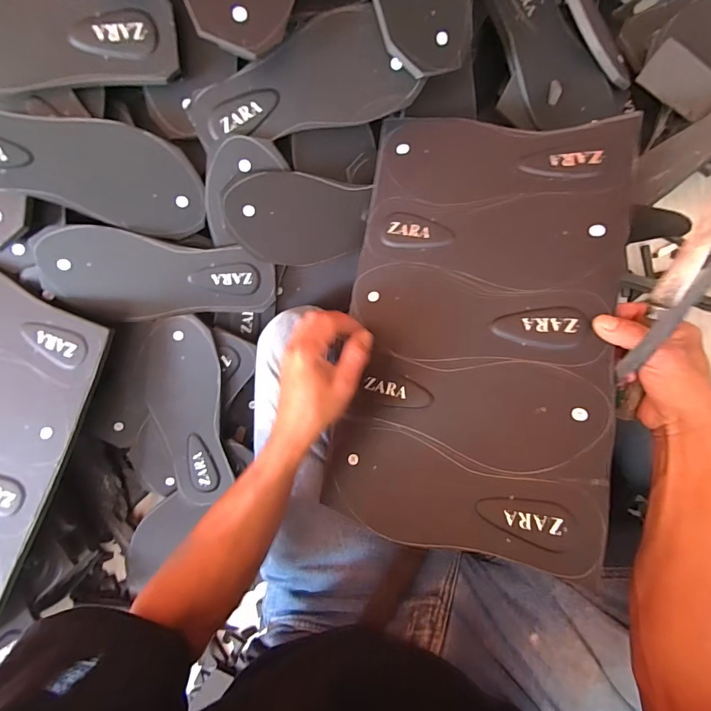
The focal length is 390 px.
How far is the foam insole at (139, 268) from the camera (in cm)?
45.2
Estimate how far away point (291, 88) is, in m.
0.417
